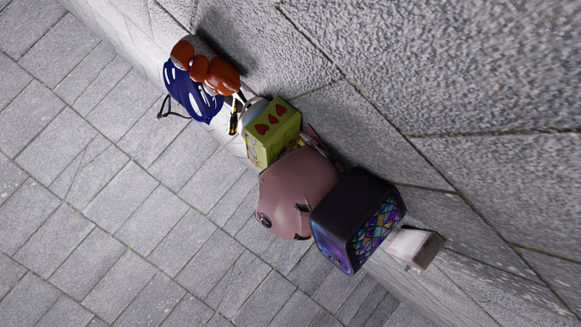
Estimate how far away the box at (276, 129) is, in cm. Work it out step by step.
Opposite edges: (248, 159), (297, 110)
True size ≈ 16.9 cm
Size in the image = √((297 − 248)² + (159 − 110)²) = 69 px
Focal length ≈ 420 px
Distance = focal length × true size / size in the image = 420 × 16.9 / 69 = 102.9 cm
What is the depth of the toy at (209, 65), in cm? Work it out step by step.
Opposite edges: (177, 42), (237, 92)
True size ≈ 18.4 cm
Size in the image = √((237 − 177)² + (92 − 42)²) = 78 px
Distance = focal length × true size / size in the image = 420 × 18.4 / 78 = 99.1 cm
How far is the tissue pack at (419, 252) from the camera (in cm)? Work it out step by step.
Opposite edges: (435, 232), (405, 270)
True size ≈ 12.3 cm
Size in the image = √((435 − 405)² + (270 − 232)²) = 48 px
Distance = focal length × true size / size in the image = 420 × 12.3 / 48 = 107.6 cm
